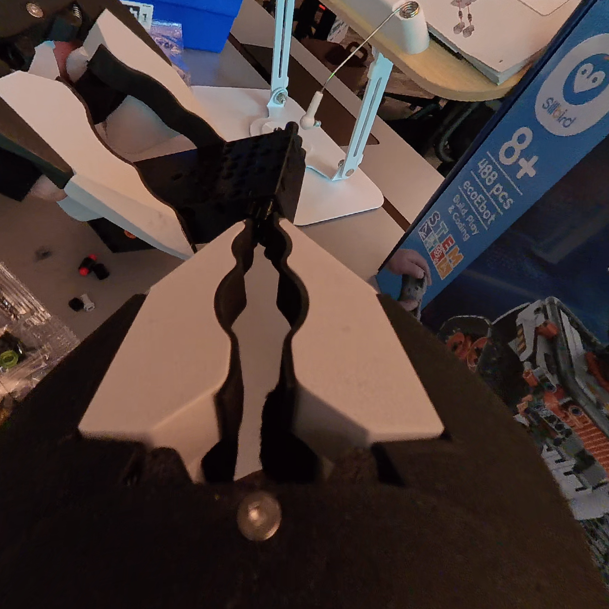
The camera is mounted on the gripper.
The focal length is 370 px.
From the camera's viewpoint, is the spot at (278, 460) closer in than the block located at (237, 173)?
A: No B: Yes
A: No
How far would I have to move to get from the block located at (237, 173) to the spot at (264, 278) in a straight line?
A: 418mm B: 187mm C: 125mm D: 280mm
C: 125mm
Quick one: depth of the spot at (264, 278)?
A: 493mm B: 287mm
B: 287mm
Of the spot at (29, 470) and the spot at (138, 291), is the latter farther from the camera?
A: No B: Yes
B: Yes
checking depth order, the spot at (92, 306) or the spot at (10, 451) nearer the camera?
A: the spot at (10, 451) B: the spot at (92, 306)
A: the spot at (10, 451)
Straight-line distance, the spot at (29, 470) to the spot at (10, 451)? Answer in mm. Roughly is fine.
6mm
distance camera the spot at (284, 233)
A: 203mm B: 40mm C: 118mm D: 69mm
C: 118mm
